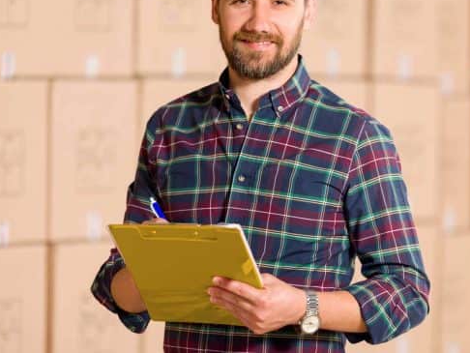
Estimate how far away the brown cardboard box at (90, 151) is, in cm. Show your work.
Edges: (95, 81), (95, 240)
Actual size ≈ 39.4 cm
Apparent size = 240 − 81 = 159 px
Focal length ≈ 1930 px
Depth = focal length × actual size ÷ apparent size = 1930 × 39.4 ÷ 159 = 478.3 cm
